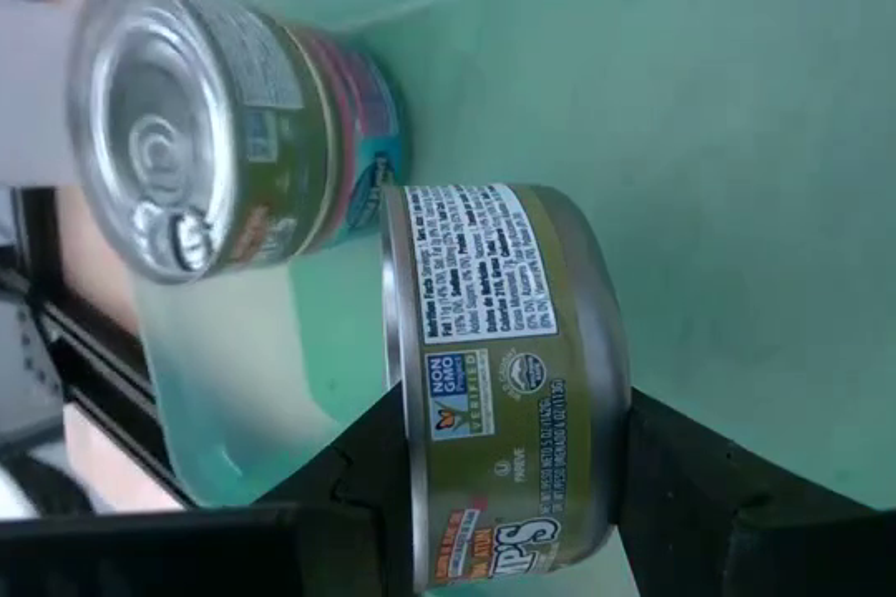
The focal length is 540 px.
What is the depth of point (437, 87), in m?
0.193
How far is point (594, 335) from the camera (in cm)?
8.7
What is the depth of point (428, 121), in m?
0.199
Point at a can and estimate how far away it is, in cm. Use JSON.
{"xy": [503, 329], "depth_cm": 8.5}
